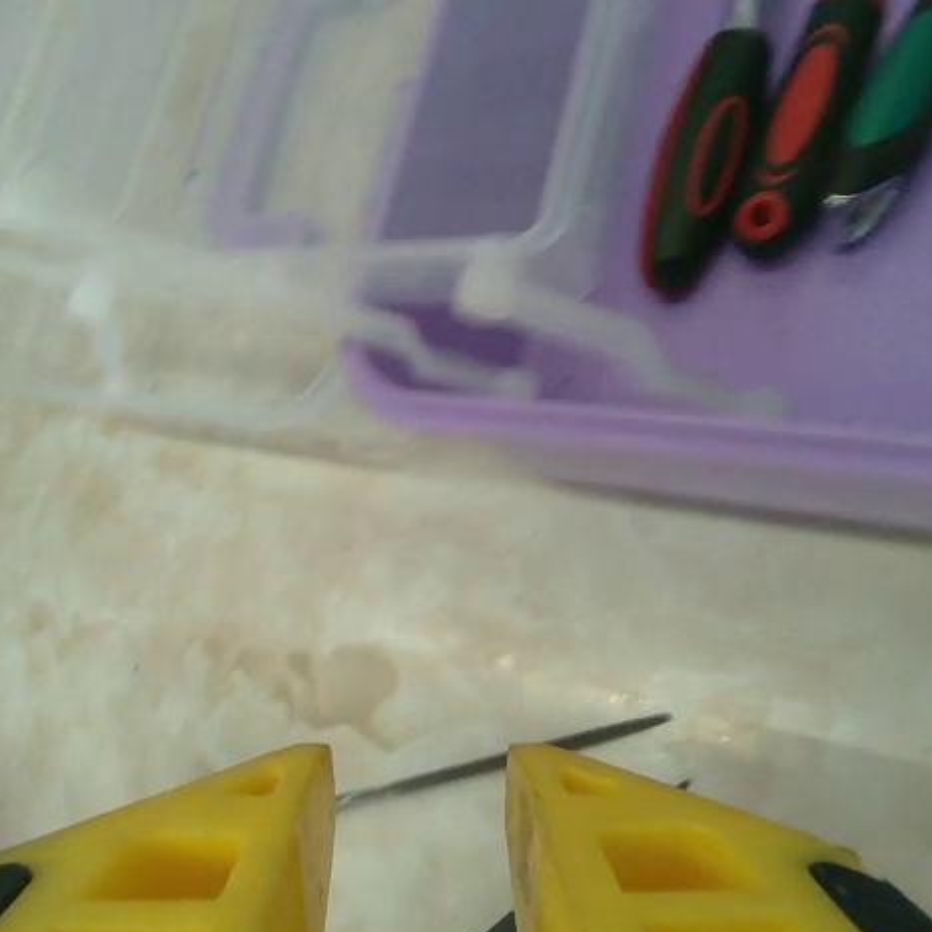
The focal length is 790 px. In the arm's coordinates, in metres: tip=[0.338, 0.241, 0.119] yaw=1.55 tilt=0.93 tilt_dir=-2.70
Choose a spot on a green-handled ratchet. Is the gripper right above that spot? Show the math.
Green-handled ratchet: pixel (909, 90)
Where the gripper would land: (654, 776)
Offset right in the picture ≈ 0.077 m
Offset up in the picture ≈ 0.140 m
Picture right, in the arm's axes = (cos(yaw), sin(yaw)) = (cos(1.55), sin(1.55)) = (0.021, 1.000)
Picture up, in the arm's axes = (-sin(yaw), cos(yaw)) = (-1.000, 0.021)
Move = offset right × picture right + offset up × picture up = 0.077 × (0.021, 1.000) + 0.140 × (-1.000, 0.021) = (-0.138, 0.080) m
New position = tip + move = (0.338, 0.241) + (-0.138, 0.080) = (0.200, 0.321) m
Length of the move = √((-0.138)² + 0.080²) = 0.160 m
Lined up (within 0.02 m)? 0.160 ≥ 0.02, so no
